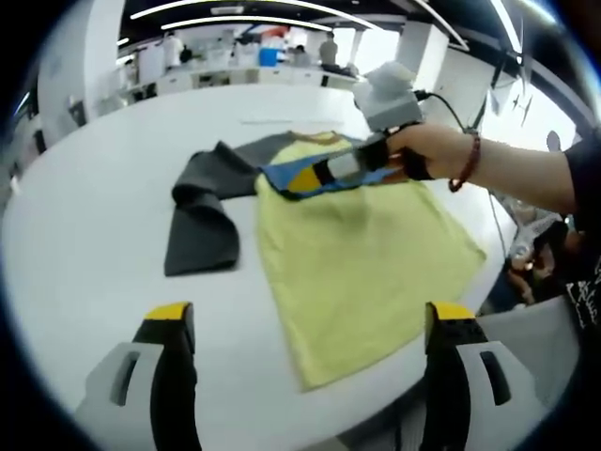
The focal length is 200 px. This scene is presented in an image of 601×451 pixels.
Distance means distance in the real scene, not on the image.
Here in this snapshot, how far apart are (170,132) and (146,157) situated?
117 mm

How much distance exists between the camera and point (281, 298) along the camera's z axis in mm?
175

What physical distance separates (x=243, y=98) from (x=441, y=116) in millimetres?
4554

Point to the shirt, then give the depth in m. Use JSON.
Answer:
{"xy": [357, 254], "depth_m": 0.223}

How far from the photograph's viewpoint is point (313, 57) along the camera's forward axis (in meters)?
3.333

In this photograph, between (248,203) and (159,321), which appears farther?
(248,203)

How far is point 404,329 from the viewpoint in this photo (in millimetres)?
166

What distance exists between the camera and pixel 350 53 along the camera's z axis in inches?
159.88

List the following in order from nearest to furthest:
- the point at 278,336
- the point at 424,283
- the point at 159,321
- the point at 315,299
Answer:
1. the point at 159,321
2. the point at 278,336
3. the point at 315,299
4. the point at 424,283

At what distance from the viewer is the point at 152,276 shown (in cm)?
15.6

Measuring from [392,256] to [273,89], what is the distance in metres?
0.865

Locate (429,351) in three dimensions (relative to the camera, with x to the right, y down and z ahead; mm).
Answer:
(63, 68, 72)

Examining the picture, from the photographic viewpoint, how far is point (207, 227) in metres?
0.208

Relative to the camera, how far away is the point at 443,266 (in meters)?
0.230

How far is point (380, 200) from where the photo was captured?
301 mm

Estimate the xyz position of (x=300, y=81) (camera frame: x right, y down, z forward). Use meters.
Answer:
(-0.095, -1.678, 1.979)

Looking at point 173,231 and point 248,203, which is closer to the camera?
point 173,231

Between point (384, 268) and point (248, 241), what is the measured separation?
15.8 cm
